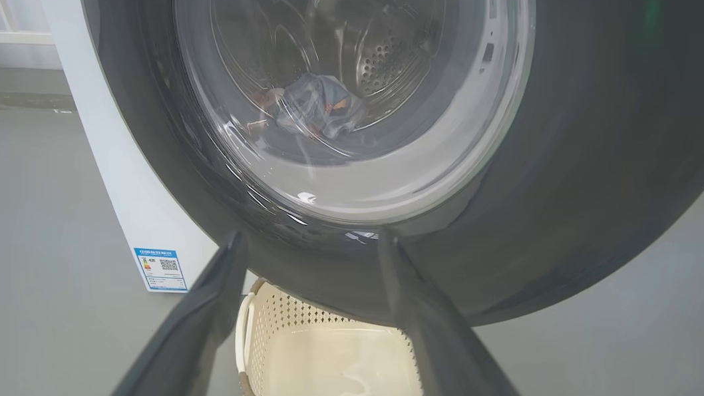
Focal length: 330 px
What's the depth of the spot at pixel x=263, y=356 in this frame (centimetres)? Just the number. 48.0
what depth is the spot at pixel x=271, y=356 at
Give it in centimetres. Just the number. 50.7
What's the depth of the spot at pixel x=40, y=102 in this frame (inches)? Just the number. 34.3
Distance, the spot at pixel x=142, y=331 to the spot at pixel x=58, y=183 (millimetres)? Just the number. 487
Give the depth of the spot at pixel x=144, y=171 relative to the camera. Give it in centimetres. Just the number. 38.6
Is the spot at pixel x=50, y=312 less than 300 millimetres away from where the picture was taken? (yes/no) No
